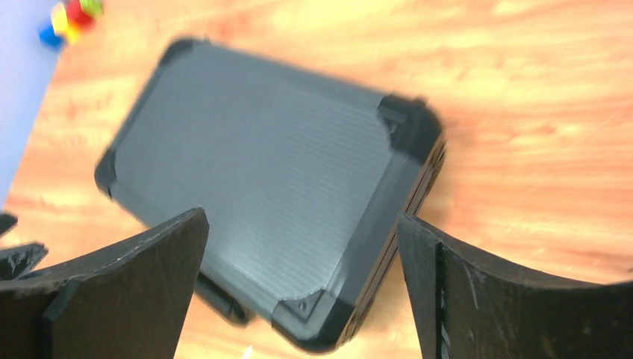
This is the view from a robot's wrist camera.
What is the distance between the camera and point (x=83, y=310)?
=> 7.1 cm.
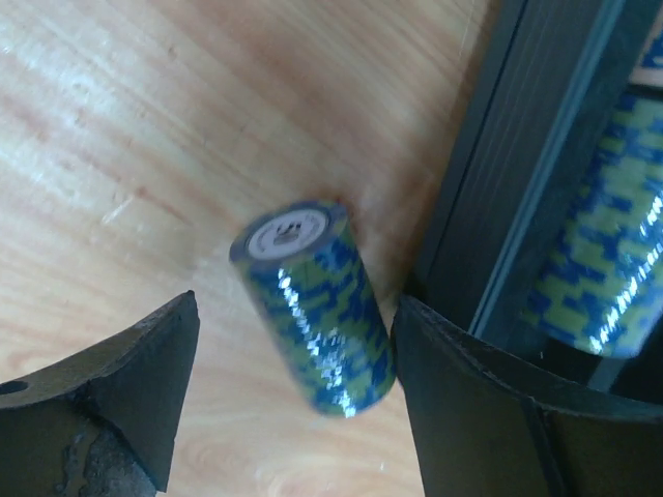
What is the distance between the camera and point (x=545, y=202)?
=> 12.3 cm.
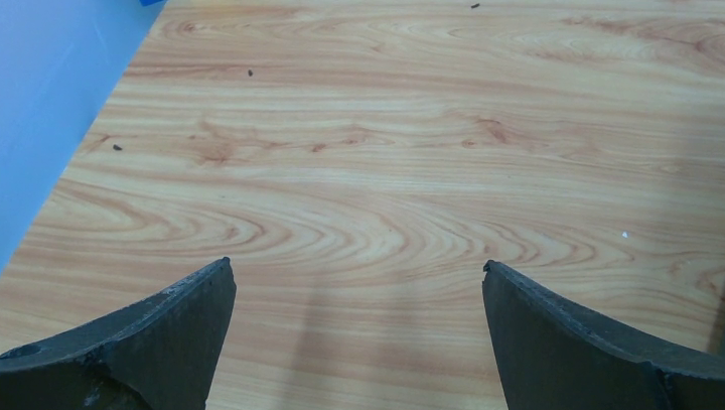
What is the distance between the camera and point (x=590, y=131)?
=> 27.1 cm.
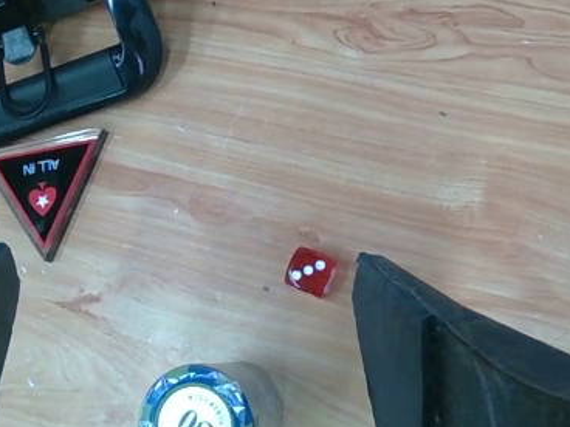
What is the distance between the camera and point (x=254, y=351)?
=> 29.3 cm.
